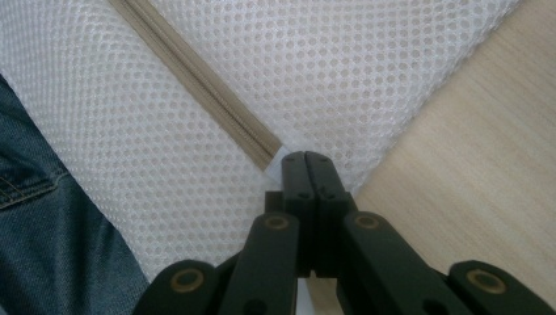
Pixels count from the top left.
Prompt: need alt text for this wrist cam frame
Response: A black gripper over a white mesh item with a beige strip, on a light wood-look surface.

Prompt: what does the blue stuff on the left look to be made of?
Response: It looks like denim.

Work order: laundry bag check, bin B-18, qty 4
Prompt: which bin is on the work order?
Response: The bin is B-18.

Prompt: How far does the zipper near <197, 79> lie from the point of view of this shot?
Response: It's roughly 10.1 cm from the lens.

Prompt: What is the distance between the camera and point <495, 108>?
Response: 10.1 cm, roughly.

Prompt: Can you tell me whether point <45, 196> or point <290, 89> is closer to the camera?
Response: Pretty sure it's point <290, 89>.

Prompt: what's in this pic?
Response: A black gripper reaches toward the beige strip on a piece of white mesh, with blue denim at the left and a light wood-grain surface at the right.

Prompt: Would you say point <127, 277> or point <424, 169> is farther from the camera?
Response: Looks like point <127, 277>.

